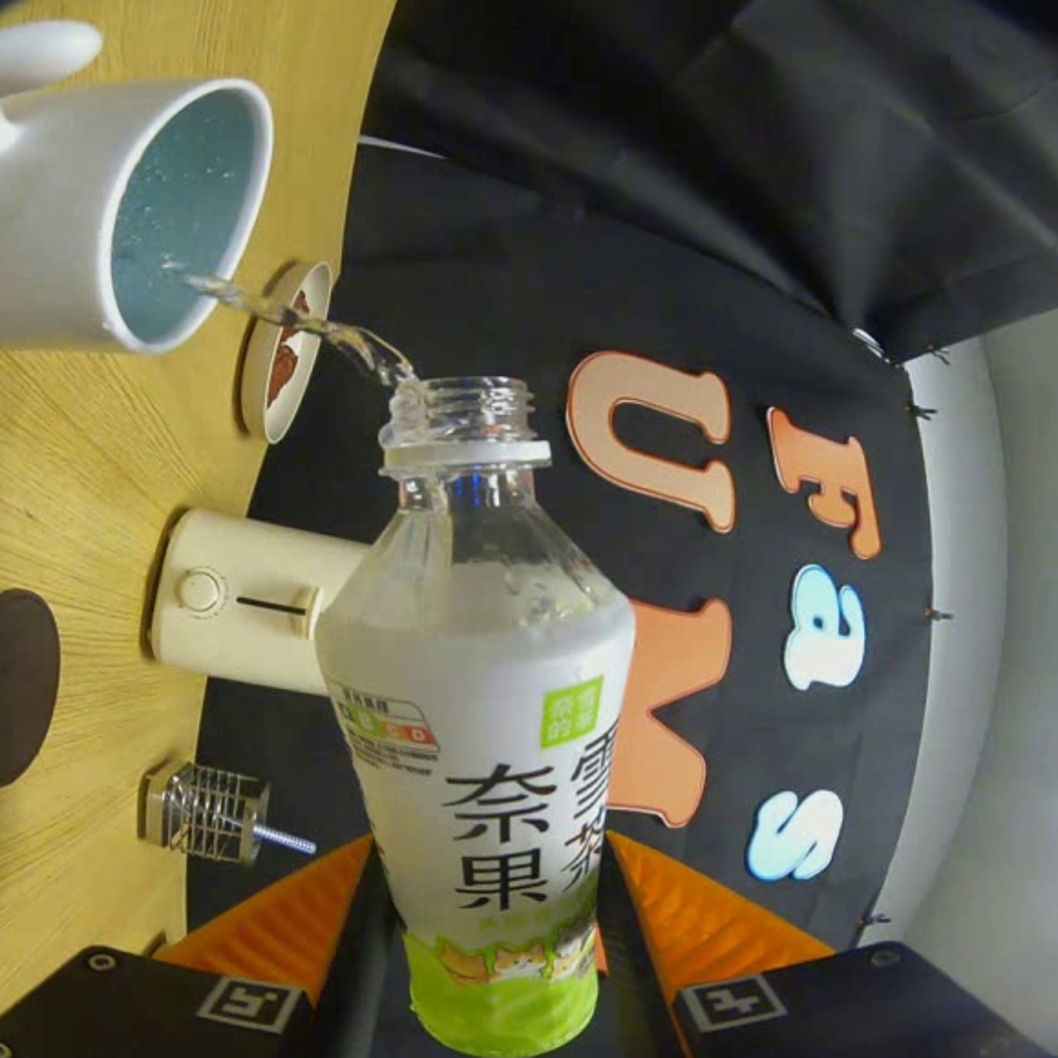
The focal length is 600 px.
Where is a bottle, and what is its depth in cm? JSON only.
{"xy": [477, 624], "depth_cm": 8.3}
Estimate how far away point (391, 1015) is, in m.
0.59
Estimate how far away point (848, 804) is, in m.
0.86
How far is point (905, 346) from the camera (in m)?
1.05
